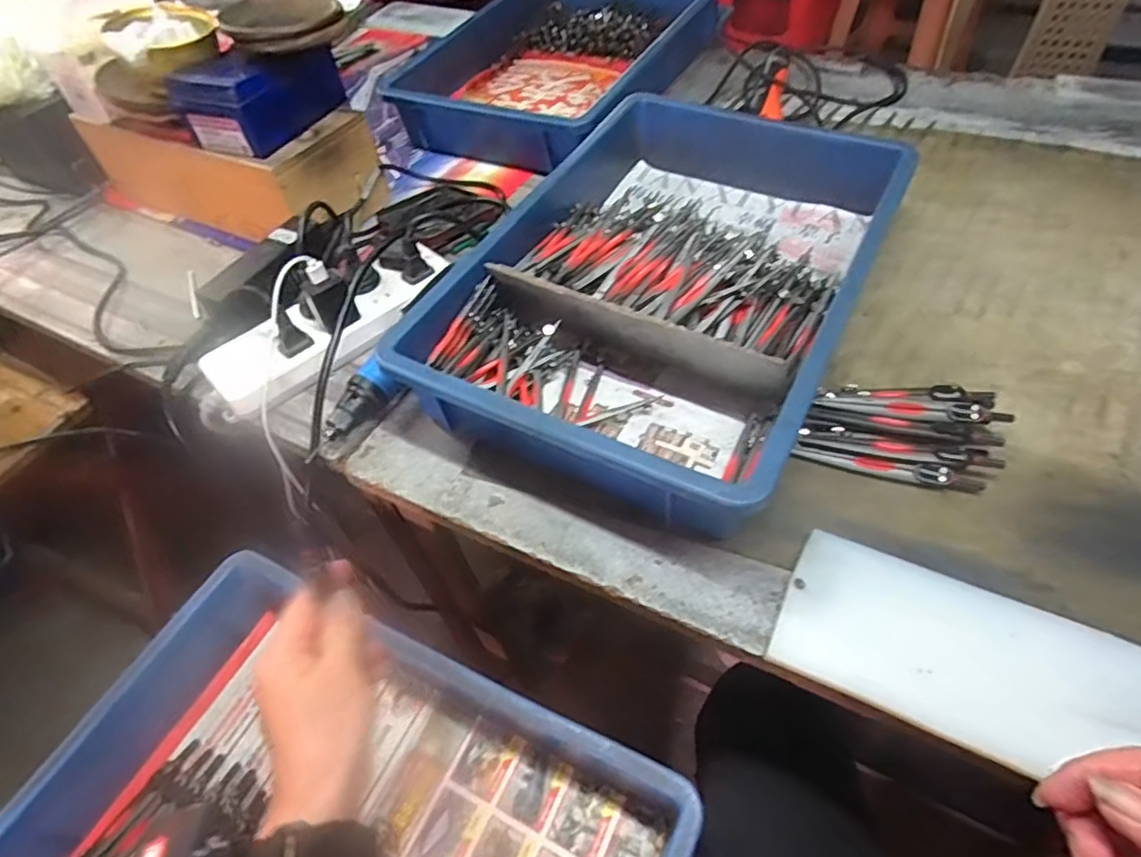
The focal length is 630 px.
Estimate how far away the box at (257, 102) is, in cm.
62.3
